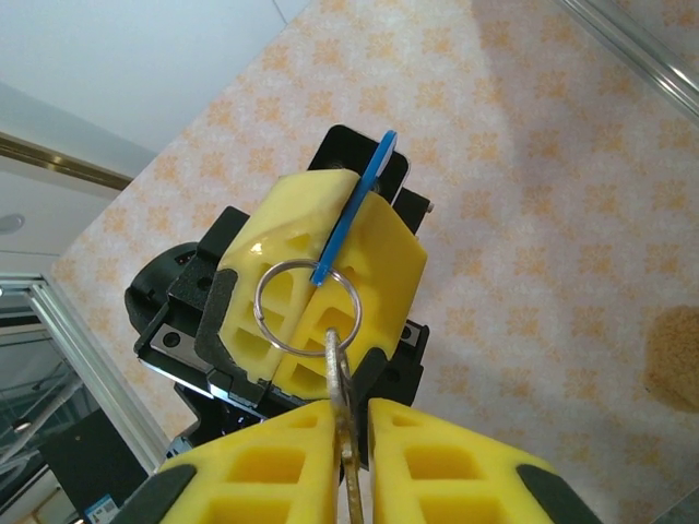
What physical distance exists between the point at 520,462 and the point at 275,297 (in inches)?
2.61

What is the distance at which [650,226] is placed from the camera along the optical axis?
0.637 m

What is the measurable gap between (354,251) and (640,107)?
0.742 metres

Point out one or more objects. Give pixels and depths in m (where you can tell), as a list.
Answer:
- key (336,372)
- blue tag (352,209): 0.095 m
- ring (259,319)

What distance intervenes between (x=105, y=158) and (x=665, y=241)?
116.2cm

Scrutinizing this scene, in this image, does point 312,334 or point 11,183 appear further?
point 11,183

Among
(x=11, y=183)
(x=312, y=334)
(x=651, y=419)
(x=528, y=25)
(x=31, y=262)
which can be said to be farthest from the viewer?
(x=31, y=262)

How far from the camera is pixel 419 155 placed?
0.705 metres

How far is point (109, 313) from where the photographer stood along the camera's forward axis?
2.616ft

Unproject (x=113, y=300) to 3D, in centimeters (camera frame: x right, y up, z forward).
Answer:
(-45.3, -8.0, 79.8)

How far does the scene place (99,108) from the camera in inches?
34.99

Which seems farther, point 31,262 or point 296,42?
point 31,262

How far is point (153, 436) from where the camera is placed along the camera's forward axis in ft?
2.491

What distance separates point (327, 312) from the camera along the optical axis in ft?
0.352

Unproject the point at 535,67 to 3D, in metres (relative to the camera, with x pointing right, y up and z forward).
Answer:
(0.292, 0.307, 0.680)

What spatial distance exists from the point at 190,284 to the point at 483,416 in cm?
61.3

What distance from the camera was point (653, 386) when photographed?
18.48 inches

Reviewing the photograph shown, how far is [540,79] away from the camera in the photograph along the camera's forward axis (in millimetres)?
677
